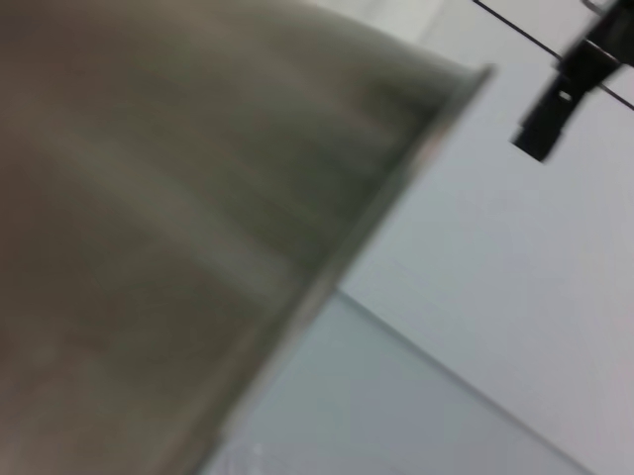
How far are pixel x=486, y=97 and pixel x=598, y=187 from each other? Use cm. Leave out the unit.

16.5

What depth would a depth sensor at the camera report for pixel x=523, y=366? Use cm. Leave out the unit.

79.5

What's the camera depth reading for pixel x=258, y=423? Use cm. Leave out the unit.

53.7

I'd like the distance from the camera to pixel x=348, y=372. Use cm. Leave out the unit.

68.1

At what distance from the camera does pixel x=486, y=97 appear? Use cm. Leave out the unit.

70.6

